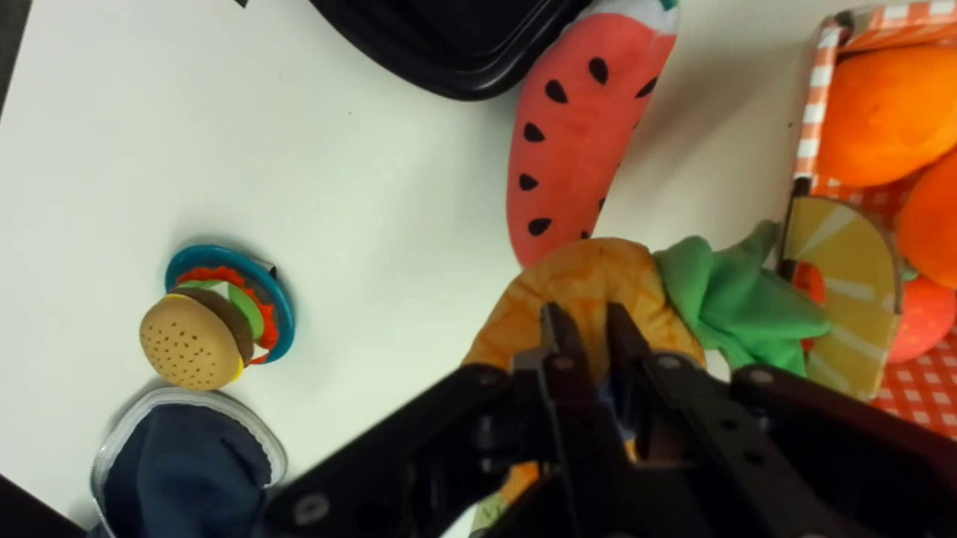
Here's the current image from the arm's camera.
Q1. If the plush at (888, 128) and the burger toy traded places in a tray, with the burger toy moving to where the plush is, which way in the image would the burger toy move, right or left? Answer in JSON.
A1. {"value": "right"}

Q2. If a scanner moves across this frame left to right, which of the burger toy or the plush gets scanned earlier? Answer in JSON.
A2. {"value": "the burger toy"}

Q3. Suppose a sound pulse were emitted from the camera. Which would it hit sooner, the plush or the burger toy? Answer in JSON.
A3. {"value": "the plush"}

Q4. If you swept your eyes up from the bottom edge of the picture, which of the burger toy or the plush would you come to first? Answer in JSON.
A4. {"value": "the burger toy"}

